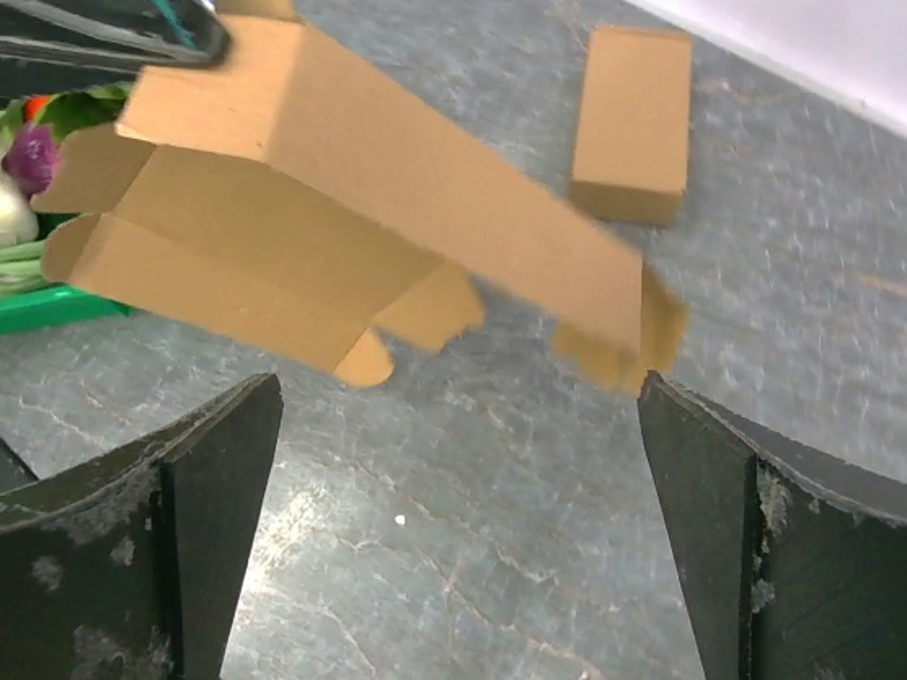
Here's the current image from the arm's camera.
A grasp on the cardboard at pixel 630,144 requires a jaw opening of about 9 cm.
The green tray has a depth from the camera of 50 cm.
